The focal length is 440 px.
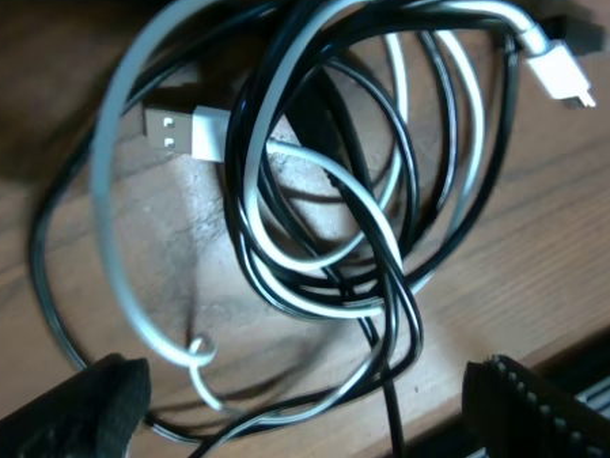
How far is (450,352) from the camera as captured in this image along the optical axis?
8.30 inches

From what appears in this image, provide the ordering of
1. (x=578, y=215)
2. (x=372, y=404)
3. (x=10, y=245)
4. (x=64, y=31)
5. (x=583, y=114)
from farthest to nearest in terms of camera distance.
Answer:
1. (x=372, y=404)
2. (x=578, y=215)
3. (x=583, y=114)
4. (x=10, y=245)
5. (x=64, y=31)

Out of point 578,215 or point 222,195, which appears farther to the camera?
point 578,215

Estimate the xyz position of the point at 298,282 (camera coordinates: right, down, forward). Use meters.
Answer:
(-0.002, 0.018, 0.148)

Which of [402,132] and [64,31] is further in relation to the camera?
[402,132]

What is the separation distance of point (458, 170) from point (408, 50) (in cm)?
4.8

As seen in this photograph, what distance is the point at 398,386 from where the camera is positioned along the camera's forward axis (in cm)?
21.4

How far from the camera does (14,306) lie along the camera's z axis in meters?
0.137

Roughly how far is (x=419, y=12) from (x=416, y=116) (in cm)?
3.3

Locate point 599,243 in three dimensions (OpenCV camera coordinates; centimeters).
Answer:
(13.5, 0.7, 19.9)

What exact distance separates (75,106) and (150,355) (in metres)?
0.092

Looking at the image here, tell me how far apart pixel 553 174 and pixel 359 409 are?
0.138 metres

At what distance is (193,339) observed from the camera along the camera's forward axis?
164 mm

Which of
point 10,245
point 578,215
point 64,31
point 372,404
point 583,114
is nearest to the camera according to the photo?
point 64,31

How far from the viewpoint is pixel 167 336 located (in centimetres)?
15.9

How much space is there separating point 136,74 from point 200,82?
0.016 m

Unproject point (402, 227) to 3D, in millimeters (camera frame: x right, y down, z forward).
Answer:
(35, -1, 156)

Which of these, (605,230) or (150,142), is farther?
(605,230)

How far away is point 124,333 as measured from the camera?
6.05 inches

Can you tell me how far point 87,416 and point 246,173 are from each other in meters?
0.063

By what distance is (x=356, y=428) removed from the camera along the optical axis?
0.224 meters

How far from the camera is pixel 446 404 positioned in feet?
0.768

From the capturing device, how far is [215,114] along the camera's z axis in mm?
119
